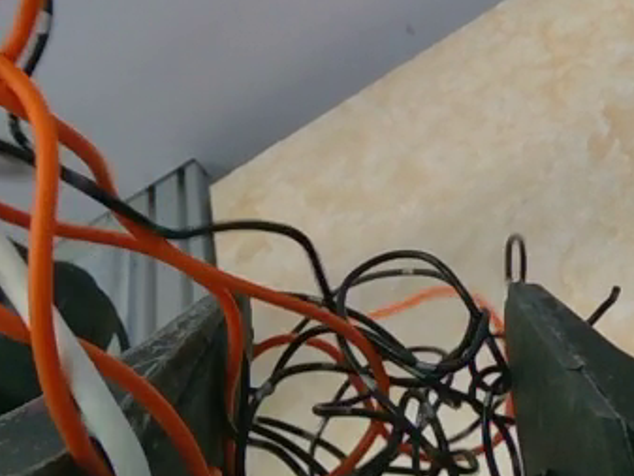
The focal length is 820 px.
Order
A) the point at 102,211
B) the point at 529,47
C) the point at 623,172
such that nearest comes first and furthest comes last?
the point at 623,172
the point at 529,47
the point at 102,211

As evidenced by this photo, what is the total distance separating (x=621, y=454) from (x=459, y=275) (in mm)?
361

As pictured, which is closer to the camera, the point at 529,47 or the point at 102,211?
the point at 529,47

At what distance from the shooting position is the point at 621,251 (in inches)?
15.10

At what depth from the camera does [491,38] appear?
22.87 inches

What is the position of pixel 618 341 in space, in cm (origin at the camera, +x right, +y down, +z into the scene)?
(13.4, 4.6, 35.3)

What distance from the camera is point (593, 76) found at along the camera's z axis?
0.486 metres

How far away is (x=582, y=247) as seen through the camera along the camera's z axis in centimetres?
39.9

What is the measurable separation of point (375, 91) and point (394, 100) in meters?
0.029

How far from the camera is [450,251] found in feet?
1.488

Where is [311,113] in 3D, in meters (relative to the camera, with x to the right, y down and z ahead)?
(-0.003, -0.106, 0.689)

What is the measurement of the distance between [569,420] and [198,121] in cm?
60.3

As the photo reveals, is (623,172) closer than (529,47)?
Yes

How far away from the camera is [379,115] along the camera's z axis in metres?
0.596

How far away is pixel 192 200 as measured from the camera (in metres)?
0.659

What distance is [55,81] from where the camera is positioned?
2.109ft

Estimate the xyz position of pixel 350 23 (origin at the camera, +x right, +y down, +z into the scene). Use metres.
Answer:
(0.028, -0.173, 0.647)

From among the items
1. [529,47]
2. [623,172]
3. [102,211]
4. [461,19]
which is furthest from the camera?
[102,211]

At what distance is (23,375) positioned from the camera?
36.7 centimetres

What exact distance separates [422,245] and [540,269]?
0.084 metres

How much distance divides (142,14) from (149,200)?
0.157 metres

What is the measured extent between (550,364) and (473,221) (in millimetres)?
353
